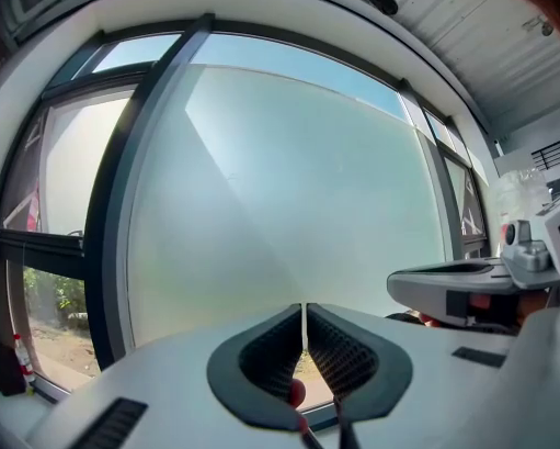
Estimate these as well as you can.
- How far does the spot at pixel [342, 336] lie from the point of view of this shot?
A) 2.6 inches
B) 4.0 inches
- A) 2.6 inches
- Calculate the distance from the spot at pixel [287, 265] to the spot at pixel [228, 255].
A) 34.9 inches
B) 7.6 inches
C) 16.3 inches
- B) 7.6 inches
- how far behind the spot at pixel [216, 276], depth-wise, is the spot at pixel [297, 210]?
A) 14.7 inches
B) 3.9 inches
C) 7.5 inches
- B) 3.9 inches
- depth from camera for the spot at pixel [228, 255]
A) 20.0 inches
B) 12.5 inches
- A) 20.0 inches
- Distance from the spot at pixel [297, 210] to the spot at pixel [198, 194]?
A) 28.6 inches
B) 13.4 inches
C) 2.9 inches
D) 6.2 inches
- B) 13.4 inches
